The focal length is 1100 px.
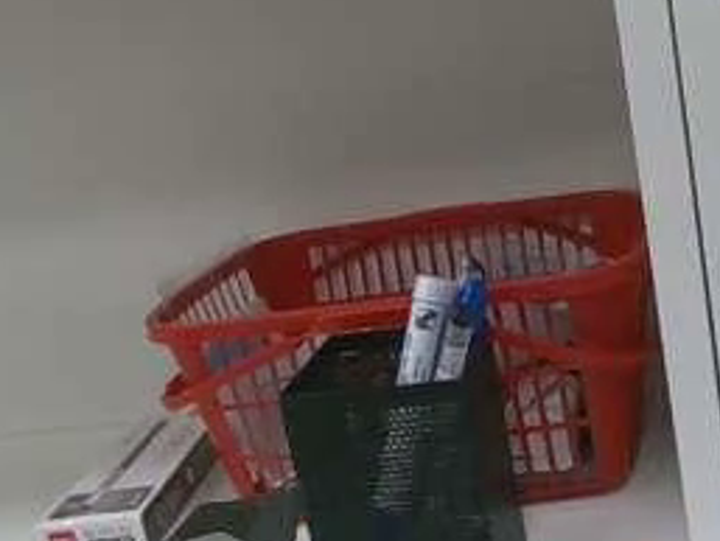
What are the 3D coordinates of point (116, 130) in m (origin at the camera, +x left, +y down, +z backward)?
(0.148, -0.087, -0.704)

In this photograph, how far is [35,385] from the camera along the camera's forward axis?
2.538 ft

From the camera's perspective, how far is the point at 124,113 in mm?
698

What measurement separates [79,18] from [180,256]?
157 mm

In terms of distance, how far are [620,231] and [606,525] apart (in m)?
0.19

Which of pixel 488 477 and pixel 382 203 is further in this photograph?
pixel 382 203

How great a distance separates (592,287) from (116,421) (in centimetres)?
40.6

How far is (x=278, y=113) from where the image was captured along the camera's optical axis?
2.207ft

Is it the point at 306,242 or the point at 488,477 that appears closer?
the point at 488,477

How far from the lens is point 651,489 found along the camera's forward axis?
0.51 metres

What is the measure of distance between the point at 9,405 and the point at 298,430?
420mm

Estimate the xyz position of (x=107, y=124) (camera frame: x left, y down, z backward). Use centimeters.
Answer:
(15.3, -9.1, -70.4)

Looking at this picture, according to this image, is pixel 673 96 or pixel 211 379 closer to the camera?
pixel 673 96

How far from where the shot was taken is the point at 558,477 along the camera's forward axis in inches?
20.25

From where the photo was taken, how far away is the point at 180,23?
0.67 m

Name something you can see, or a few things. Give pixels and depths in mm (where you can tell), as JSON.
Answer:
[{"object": "blue pen", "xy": [463, 323], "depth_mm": 394}, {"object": "red basket", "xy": [581, 388], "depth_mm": 495}, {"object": "black mesh pen cup", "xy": [404, 466]}]

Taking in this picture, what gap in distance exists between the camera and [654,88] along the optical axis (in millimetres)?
379

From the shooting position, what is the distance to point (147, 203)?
28.05 inches
